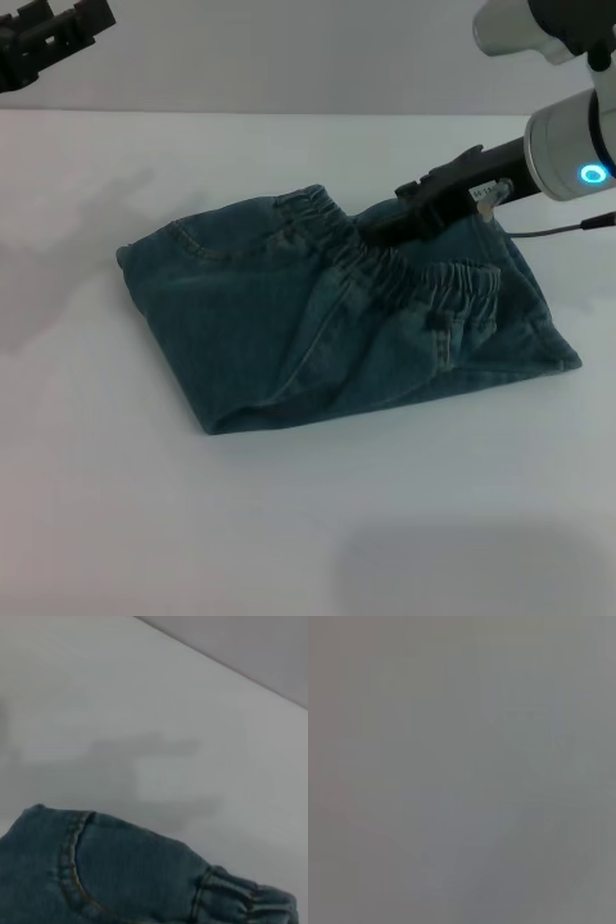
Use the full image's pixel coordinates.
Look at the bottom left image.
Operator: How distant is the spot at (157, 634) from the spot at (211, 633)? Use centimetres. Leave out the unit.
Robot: 7.0
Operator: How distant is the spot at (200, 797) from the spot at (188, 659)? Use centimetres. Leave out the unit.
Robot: 15.2
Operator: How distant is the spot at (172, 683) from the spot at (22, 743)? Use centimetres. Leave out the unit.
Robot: 12.6
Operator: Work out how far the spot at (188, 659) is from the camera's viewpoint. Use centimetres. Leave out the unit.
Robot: 47.3
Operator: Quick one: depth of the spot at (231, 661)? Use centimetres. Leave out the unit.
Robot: 45.0
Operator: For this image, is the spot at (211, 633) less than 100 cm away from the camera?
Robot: Yep.
